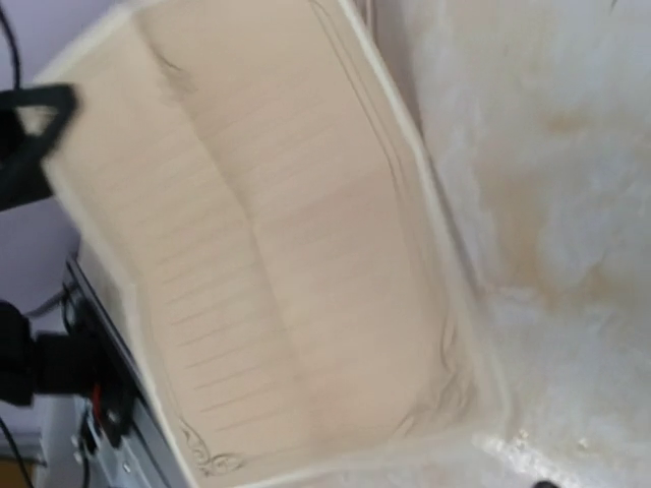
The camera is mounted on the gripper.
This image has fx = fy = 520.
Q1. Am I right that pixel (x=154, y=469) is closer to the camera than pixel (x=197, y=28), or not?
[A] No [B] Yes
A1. A

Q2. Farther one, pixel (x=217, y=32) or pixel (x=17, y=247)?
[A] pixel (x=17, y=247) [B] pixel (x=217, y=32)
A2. A

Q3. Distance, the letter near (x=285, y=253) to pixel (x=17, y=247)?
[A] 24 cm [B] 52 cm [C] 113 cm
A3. B

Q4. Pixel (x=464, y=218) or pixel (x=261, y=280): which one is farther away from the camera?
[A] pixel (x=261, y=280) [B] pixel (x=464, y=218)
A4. A

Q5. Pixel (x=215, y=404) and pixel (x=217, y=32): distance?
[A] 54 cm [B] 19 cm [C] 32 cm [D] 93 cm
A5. B

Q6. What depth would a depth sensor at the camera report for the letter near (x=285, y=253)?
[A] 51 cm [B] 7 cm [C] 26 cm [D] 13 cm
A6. C

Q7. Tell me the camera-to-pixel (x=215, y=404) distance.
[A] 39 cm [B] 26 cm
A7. B

